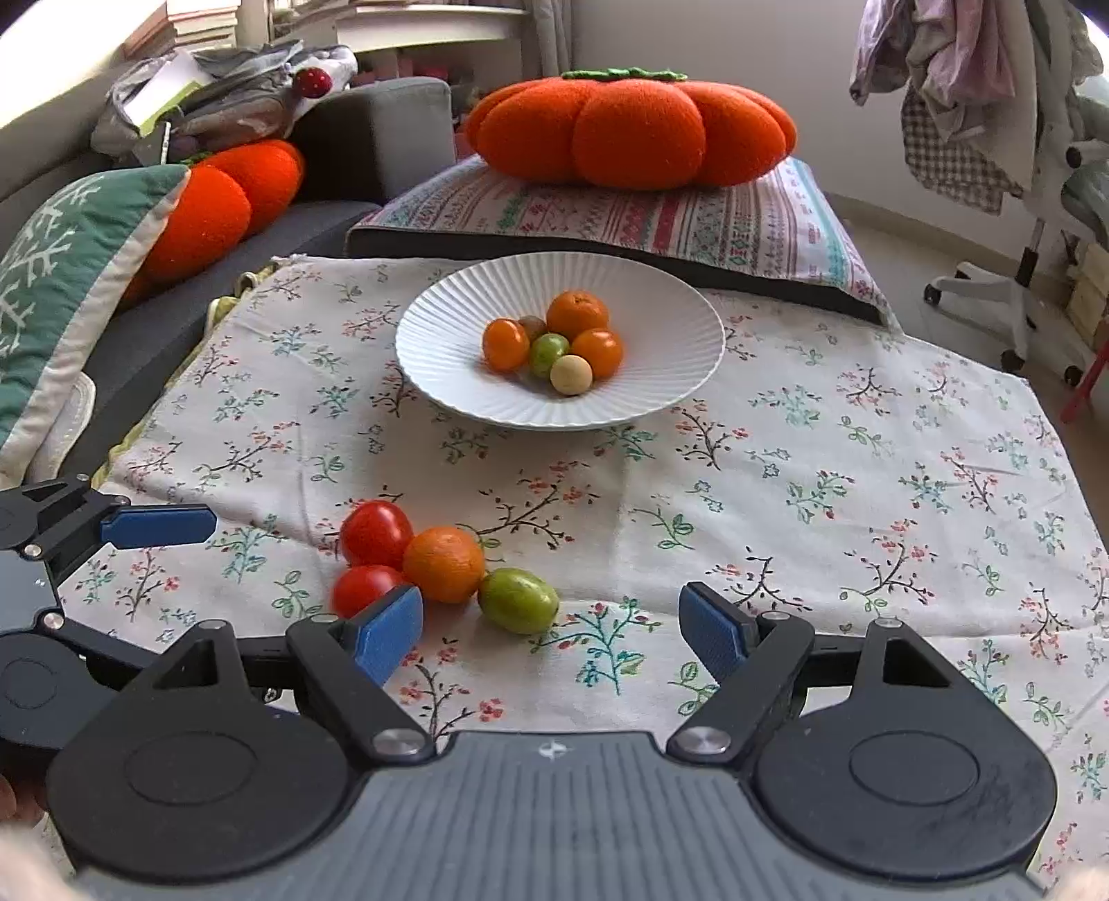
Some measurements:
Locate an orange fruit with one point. [443, 563]
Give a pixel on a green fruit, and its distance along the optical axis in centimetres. [519, 599], 20.9 centimeters
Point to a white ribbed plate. [651, 305]
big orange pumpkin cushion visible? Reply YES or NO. YES
